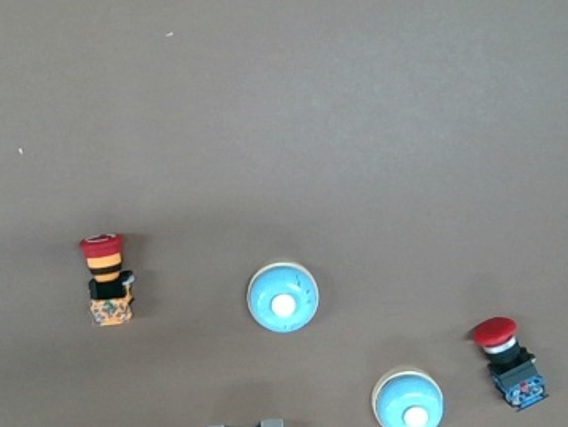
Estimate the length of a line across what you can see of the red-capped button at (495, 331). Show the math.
Real span ≈ 3.7 cm
Edges: (476, 341), (514, 322)
Span in pixels = √((514 − 476)² + (341 − 322)²) = 42 px
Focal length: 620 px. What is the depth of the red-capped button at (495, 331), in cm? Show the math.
Distance = focal length × real span ÷ span in pixels = 620 × 3.7 ÷ 42 = 54.6 cm
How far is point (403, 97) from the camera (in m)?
0.528
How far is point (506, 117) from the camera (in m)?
0.528
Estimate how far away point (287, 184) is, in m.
0.546
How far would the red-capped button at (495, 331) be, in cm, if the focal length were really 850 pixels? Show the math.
Distance = focal length × real span ÷ span in pixels = 850 × 3.7 ÷ 42 = 74.9 cm
